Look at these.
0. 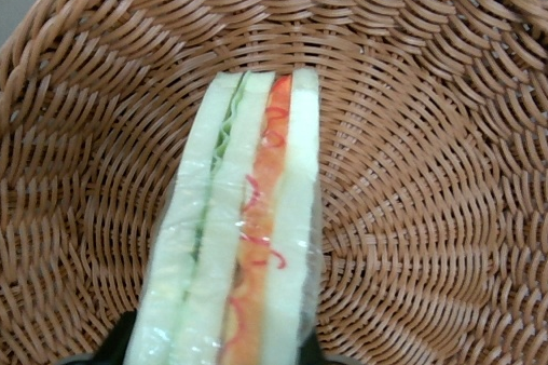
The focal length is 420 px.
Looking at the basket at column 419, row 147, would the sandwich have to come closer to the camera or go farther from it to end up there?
farther

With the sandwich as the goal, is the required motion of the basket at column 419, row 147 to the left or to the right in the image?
left

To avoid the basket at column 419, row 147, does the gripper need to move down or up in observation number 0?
down

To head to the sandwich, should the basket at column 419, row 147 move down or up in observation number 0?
down

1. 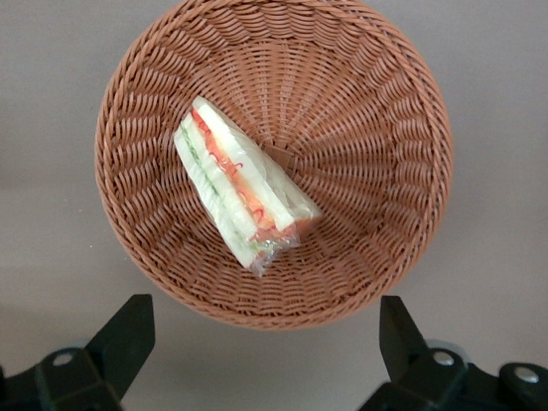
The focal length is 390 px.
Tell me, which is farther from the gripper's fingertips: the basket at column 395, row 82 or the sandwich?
the basket

